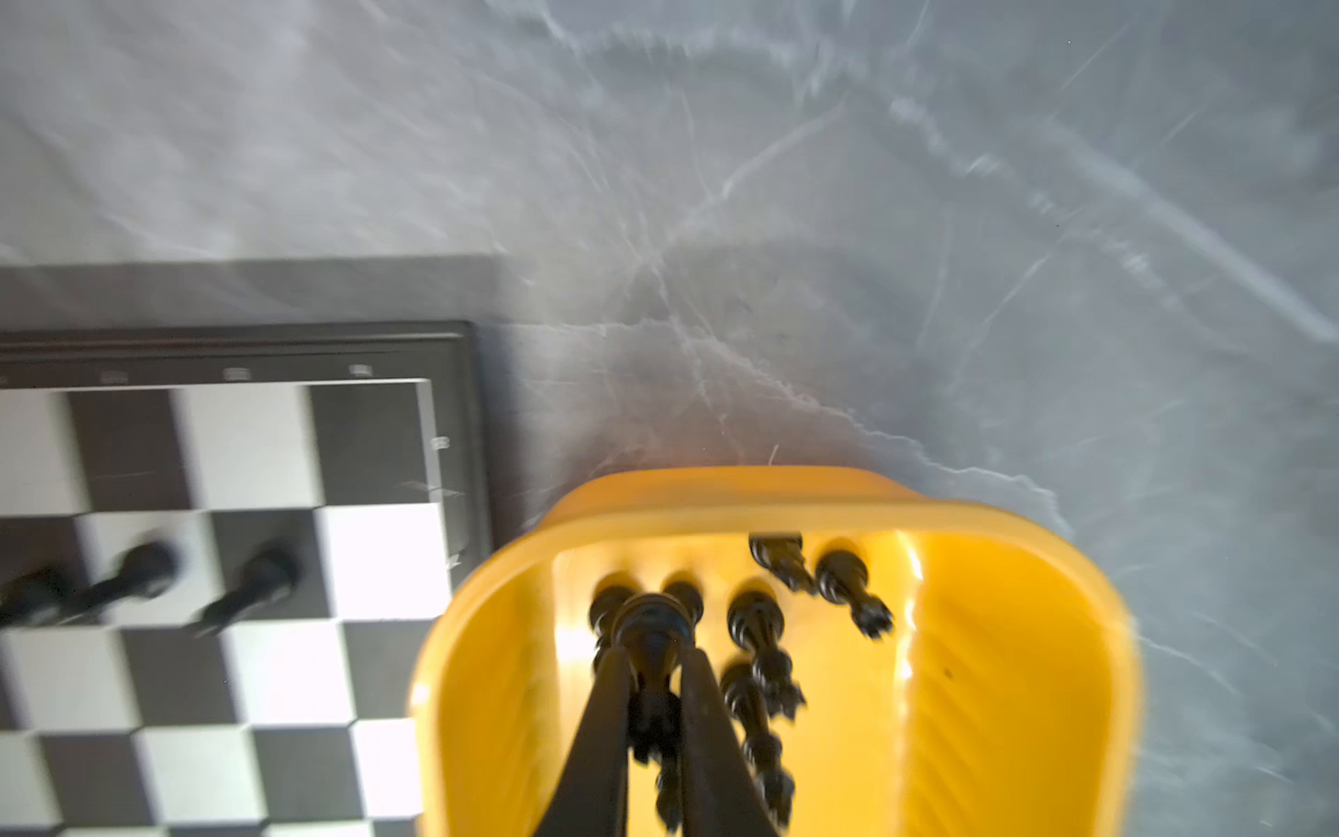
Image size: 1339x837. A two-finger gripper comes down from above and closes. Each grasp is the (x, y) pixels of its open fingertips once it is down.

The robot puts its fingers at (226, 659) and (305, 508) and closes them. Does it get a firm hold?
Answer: Yes

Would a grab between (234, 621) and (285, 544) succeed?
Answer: Yes

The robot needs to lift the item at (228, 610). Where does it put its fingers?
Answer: [[204, 515], [314, 653]]

